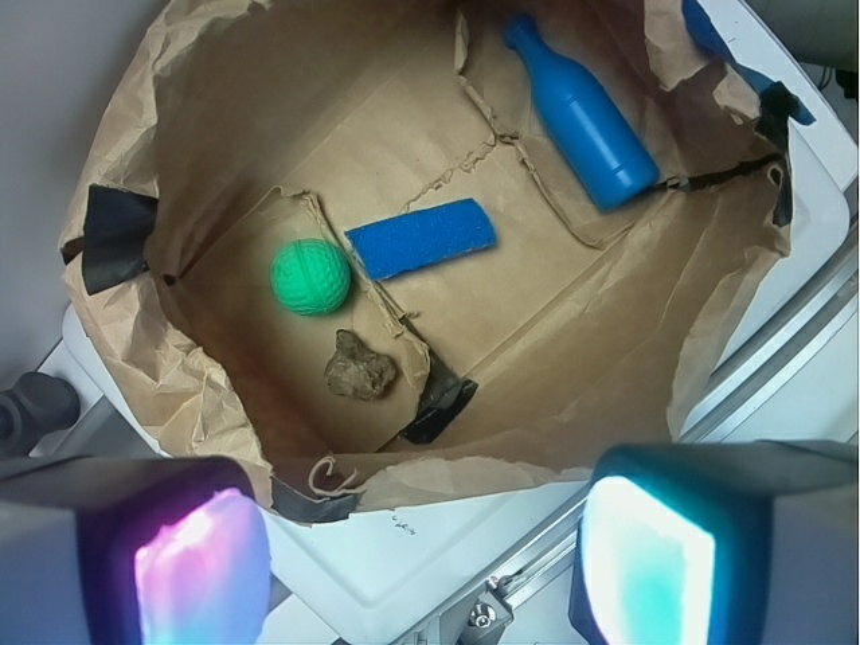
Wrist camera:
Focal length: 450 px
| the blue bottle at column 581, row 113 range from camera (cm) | 21.1 |
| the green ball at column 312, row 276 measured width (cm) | 3.9 |
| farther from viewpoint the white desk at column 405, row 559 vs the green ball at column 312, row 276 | white desk |
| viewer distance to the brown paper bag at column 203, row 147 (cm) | 21.9 |
